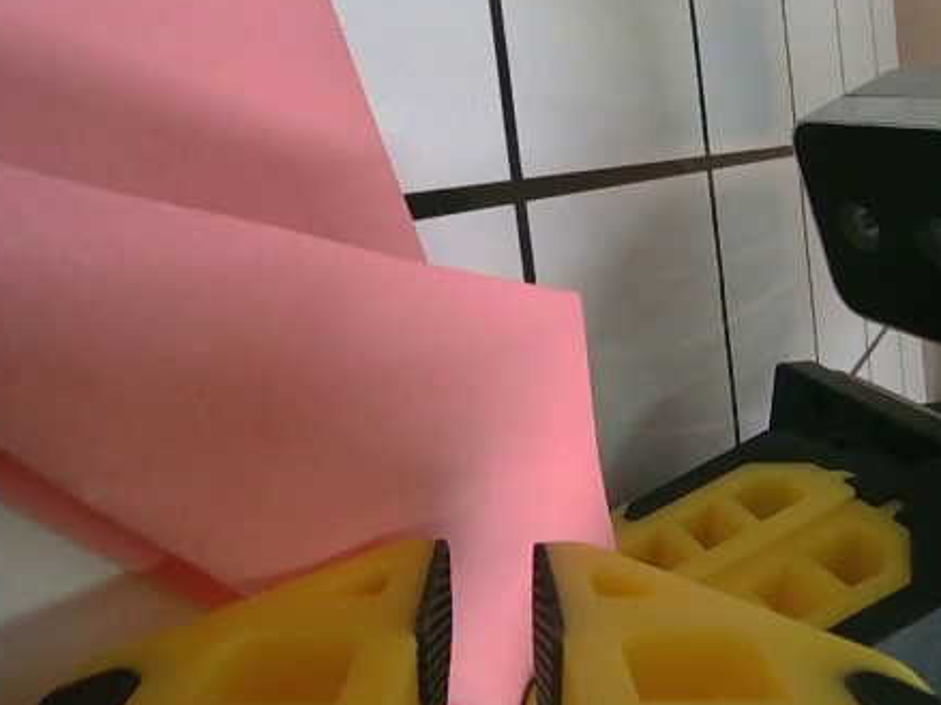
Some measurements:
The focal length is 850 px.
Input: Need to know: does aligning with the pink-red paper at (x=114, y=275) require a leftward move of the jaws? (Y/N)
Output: Y
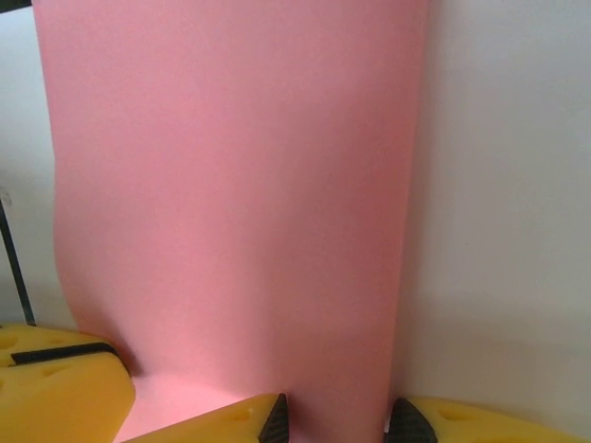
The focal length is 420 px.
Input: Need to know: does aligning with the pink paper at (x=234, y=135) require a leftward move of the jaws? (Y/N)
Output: Y
